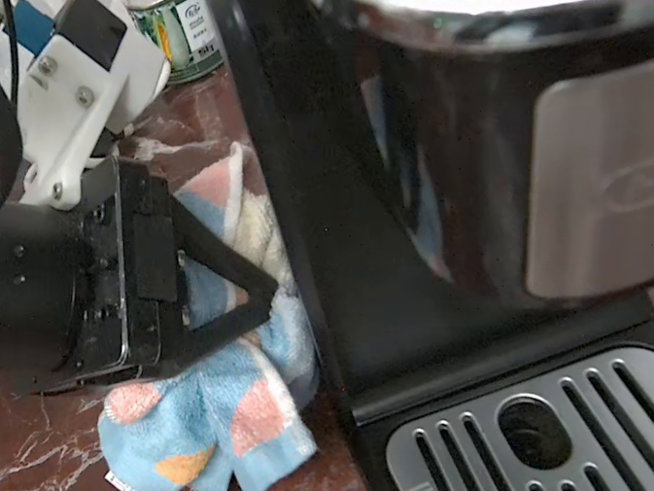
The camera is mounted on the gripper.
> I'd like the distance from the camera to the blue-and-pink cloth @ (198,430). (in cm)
25.2
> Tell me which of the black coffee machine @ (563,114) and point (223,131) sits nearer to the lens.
black coffee machine @ (563,114)
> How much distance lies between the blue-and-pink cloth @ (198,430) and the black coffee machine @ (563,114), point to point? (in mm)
196
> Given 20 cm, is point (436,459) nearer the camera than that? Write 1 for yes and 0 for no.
0
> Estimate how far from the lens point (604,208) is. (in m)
0.109
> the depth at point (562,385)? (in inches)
10.7
